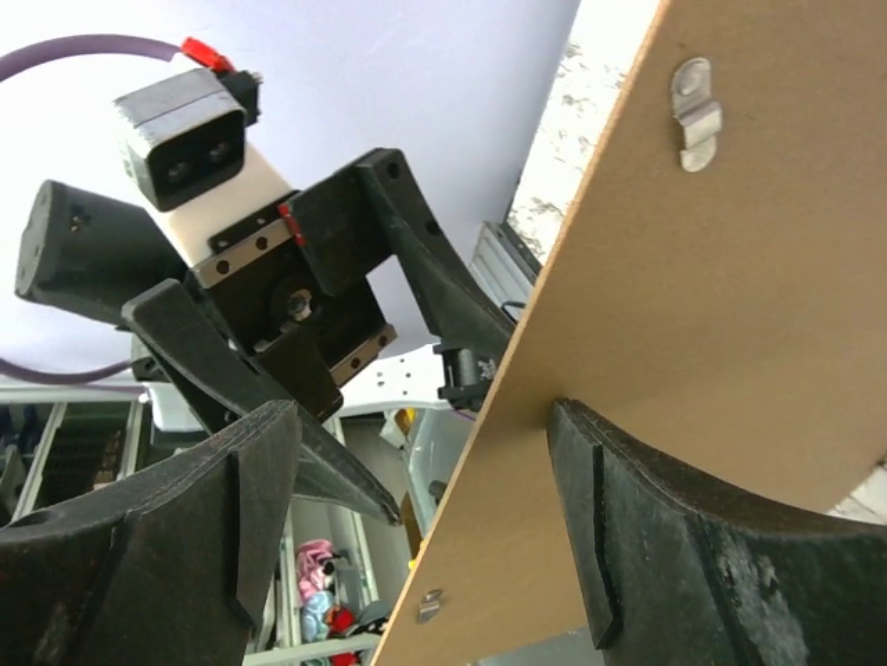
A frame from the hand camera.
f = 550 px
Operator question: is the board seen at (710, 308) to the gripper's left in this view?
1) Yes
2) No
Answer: 2
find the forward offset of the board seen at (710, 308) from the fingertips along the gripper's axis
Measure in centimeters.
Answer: 1.9 cm
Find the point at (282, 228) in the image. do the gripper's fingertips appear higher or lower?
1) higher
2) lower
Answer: 2
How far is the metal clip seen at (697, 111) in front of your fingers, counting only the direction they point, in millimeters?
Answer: 18 mm
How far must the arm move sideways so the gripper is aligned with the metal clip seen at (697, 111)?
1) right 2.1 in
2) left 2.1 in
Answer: 1
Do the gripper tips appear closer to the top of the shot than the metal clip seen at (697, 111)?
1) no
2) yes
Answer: 1
